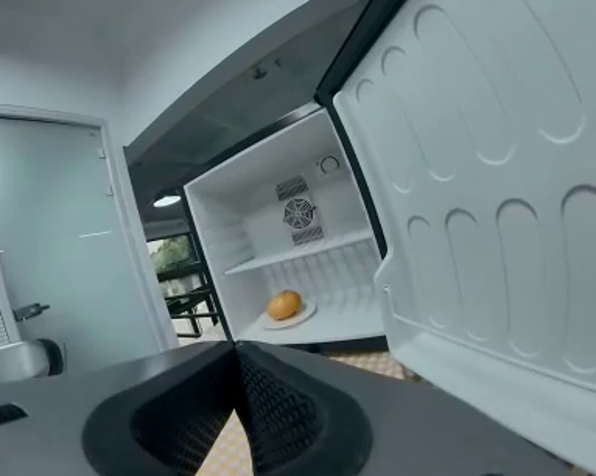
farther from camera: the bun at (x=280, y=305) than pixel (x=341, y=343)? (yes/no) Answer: Yes.
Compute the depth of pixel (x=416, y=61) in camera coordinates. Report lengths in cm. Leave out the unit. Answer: 20.2
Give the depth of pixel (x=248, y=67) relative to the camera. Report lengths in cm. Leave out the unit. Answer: 140.4
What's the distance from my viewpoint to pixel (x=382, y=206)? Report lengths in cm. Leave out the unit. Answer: 33.5
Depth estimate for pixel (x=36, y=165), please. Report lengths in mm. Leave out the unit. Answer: 1000
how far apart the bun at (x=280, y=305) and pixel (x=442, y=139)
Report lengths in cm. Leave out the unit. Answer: 49.6
